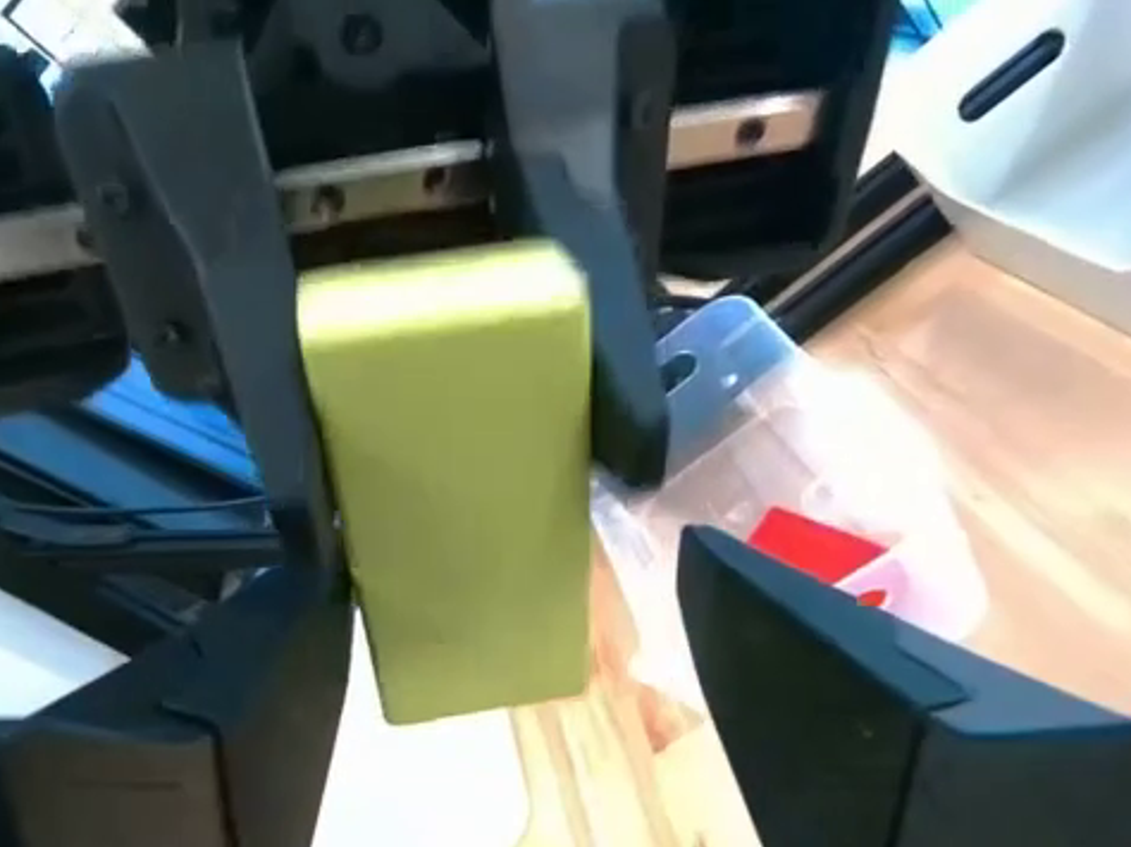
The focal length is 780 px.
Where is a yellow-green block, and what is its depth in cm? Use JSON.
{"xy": [445, 337], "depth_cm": 8.8}
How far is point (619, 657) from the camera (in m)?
0.43
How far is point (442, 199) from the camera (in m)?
0.13
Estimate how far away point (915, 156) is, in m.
0.41
